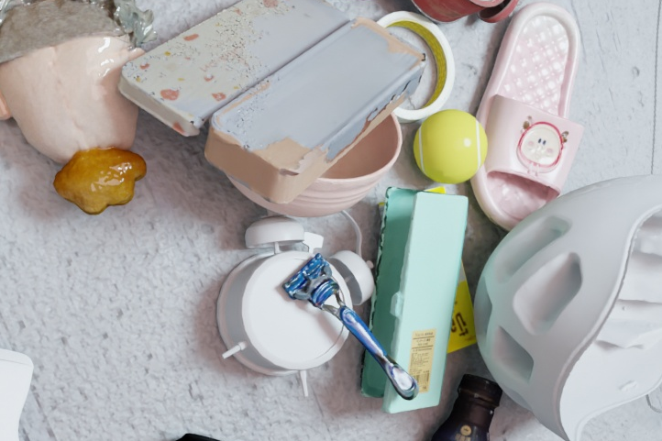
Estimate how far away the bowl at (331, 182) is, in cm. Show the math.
Edges: (240, 192), (401, 127)
True size across the line of sight ≈ 13.7 cm
Apparent size = √((401 - 240)² + (192 - 127)²) = 174 px
Focal length ≈ 840 px
Depth = focal length × true size / apparent size = 840 × 13.7 / 174 = 66.1 cm
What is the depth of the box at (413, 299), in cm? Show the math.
Edges: (426, 191), (399, 412)
True size across the line of sight ≈ 18.7 cm
Apparent size = √((426 - 399)² + (412 - 191)²) = 223 px
Depth = focal length × true size / apparent size = 840 × 18.7 / 223 = 70.4 cm
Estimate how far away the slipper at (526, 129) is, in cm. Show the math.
Edges: (532, 3), (513, 228)
True size across the line of sight ≈ 21.2 cm
Apparent size = √((532 - 513)² + (228 - 3)²) = 226 px
Depth = focal length × true size / apparent size = 840 × 21.2 / 226 = 78.8 cm
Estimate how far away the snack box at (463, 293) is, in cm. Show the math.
Edges: (441, 185), (463, 349)
True size across the line of sight ≈ 15.2 cm
Apparent size = √((463 - 441)² + (349 - 185)²) = 165 px
Depth = focal length × true size / apparent size = 840 × 15.2 / 165 = 77.4 cm
